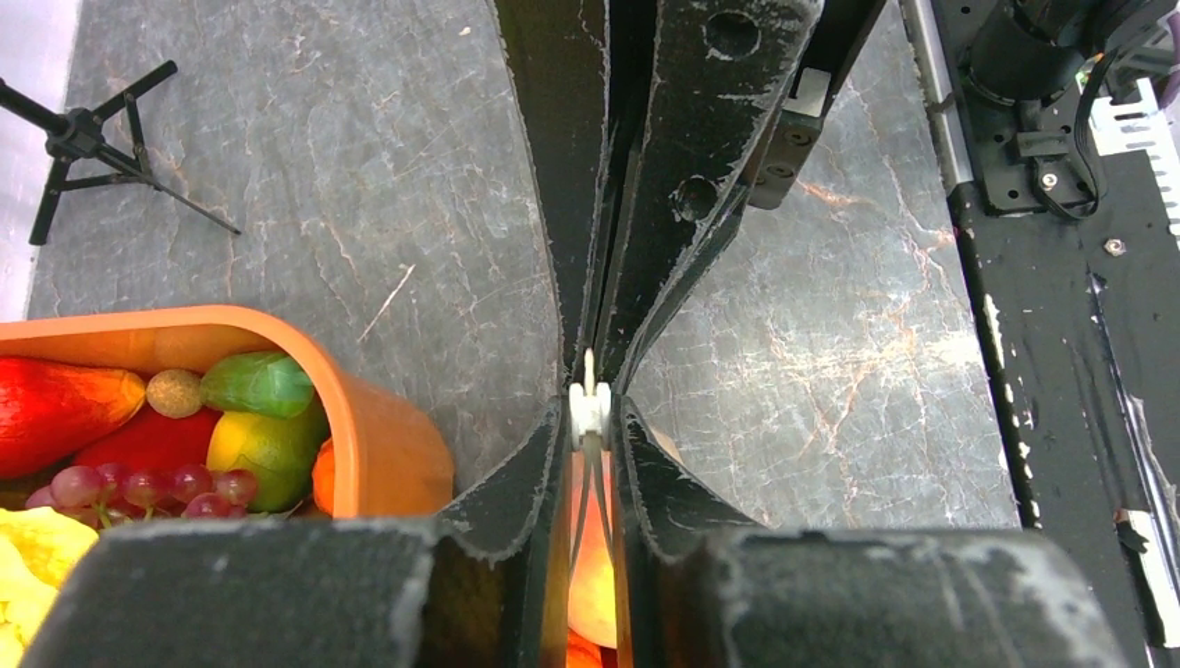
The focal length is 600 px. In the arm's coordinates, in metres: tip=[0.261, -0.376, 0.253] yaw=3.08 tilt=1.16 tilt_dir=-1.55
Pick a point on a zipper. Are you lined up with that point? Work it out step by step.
Zipper: at (590, 414)
Spot straight below the gripper: (668, 464)
Gap right in the image ≈ 0.002 m
Gap up in the image ≈ -0.002 m
Image right, in the arm's axes = (cos(yaw), sin(yaw)) = (cos(3.08), sin(3.08)) = (-0.998, 0.062)
Image up, in the arm's axes = (-sin(yaw), cos(yaw)) = (-0.062, -0.998)
Move = gap right × image right + gap up × image up = 0.002 × (-0.998, 0.062) + (-0.002) × (-0.062, -0.998) = (-0.002, 0.002) m
Target = tip + move = (0.261, -0.376) + (-0.002, 0.002) = (0.259, -0.374) m
Length of the move = √((-0.002)² + 0.002²) = 0.003 m
Lined up (within 0.02 m)? 0.003 < 0.02, so yes
